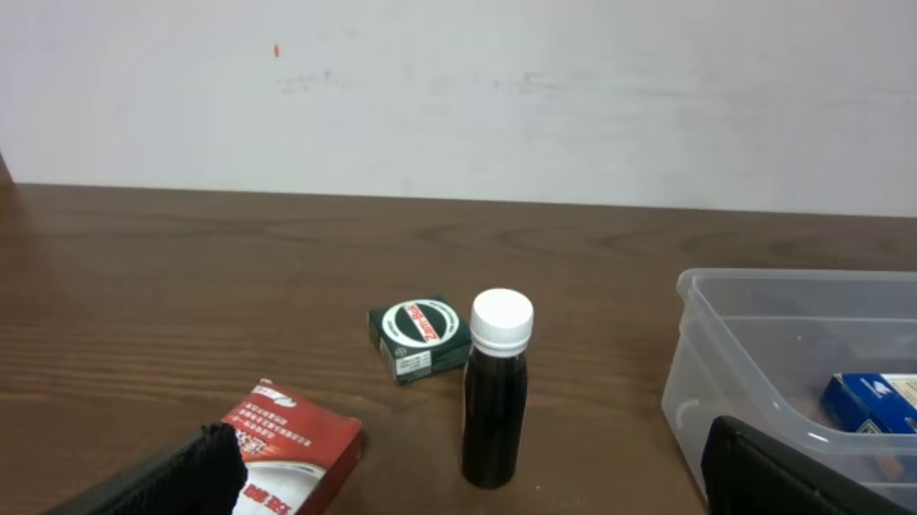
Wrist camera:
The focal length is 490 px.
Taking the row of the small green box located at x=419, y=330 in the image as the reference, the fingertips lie below it.
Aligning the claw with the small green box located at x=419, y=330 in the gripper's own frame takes 1.2 inches left and 4.7 inches down.
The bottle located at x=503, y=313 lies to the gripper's right.
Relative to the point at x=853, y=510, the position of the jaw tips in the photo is higher.
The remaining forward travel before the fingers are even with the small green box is 8.9 inches.
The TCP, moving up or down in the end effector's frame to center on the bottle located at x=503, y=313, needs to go 1.8 inches down.
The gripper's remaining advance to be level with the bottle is 5.0 inches.
